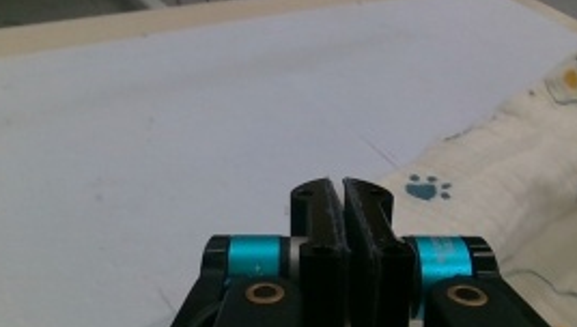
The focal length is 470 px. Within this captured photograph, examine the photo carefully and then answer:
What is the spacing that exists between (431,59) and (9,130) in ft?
0.97

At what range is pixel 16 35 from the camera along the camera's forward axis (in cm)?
31.3

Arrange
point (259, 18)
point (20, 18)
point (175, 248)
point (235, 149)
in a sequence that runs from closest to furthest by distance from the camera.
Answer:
1. point (175, 248)
2. point (235, 149)
3. point (259, 18)
4. point (20, 18)

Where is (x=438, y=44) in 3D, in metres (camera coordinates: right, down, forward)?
(0.125, -0.099, 0.398)

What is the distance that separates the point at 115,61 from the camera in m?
0.30

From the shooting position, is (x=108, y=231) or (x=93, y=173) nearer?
(x=108, y=231)

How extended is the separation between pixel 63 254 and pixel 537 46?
42.6 centimetres

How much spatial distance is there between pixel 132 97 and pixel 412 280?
0.771 ft

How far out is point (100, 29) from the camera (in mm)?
331

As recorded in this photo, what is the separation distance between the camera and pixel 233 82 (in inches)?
11.95

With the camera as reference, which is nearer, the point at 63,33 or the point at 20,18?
the point at 63,33

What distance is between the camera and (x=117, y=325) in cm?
16.9

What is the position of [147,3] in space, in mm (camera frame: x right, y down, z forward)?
(-489, -553, 1663)

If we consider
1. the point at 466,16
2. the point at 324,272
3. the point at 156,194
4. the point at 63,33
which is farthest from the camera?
the point at 466,16

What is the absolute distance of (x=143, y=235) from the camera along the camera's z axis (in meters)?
0.20

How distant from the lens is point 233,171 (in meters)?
0.24

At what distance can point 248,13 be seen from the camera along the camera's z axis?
15.12 inches

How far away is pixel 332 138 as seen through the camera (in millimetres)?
276

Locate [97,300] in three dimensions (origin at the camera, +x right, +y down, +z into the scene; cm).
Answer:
(-7.3, 5.2, 17.5)

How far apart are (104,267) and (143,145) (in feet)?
0.26

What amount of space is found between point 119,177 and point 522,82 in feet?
1.01
